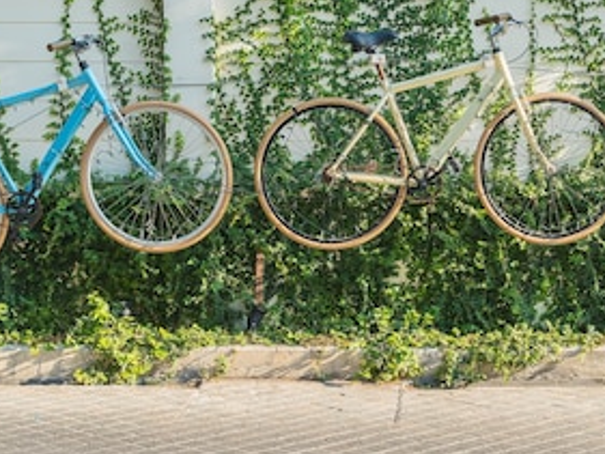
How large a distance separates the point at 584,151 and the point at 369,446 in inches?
101

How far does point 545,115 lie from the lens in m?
10.2

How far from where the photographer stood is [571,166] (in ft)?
33.6

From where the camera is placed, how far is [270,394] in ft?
31.8

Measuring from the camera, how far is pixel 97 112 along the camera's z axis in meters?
10.6

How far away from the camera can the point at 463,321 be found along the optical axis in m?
10.4

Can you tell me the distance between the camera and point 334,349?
10.1m

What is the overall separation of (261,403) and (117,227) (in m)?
1.38

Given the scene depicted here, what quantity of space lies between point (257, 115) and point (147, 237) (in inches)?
36.6

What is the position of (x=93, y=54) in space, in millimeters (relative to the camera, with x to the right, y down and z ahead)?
(-1136, -940, 10582)

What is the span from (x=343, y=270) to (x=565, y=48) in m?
1.71

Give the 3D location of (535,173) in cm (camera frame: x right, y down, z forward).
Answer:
(124, -29, 1023)

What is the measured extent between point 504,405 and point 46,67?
3196 millimetres

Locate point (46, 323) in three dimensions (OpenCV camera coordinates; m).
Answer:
(-1.37, 0.52, 10.47)

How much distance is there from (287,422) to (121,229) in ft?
5.77

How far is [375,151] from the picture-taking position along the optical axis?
1015 cm

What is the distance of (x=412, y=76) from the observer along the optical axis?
10438mm

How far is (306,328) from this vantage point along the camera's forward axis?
34.2 ft
